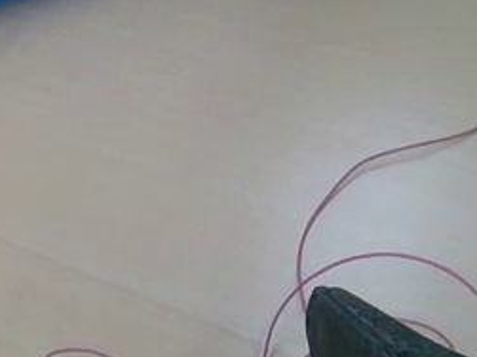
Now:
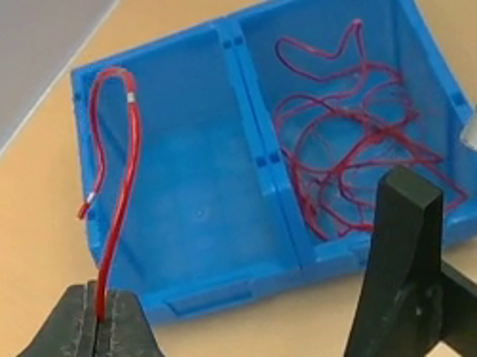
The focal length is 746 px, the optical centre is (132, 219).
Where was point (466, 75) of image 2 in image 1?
out of view
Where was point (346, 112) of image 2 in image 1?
out of view
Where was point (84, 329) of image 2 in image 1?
on the gripper
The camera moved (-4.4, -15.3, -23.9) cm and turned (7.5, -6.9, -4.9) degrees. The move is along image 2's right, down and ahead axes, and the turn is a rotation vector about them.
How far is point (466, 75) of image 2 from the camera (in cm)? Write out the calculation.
Match in image 1: out of view, so can't triangulate
Estimated depth ≈ 68.6 cm
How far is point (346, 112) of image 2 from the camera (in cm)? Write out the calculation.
Match in image 1: out of view, so can't triangulate
Estimated depth ≈ 69.9 cm
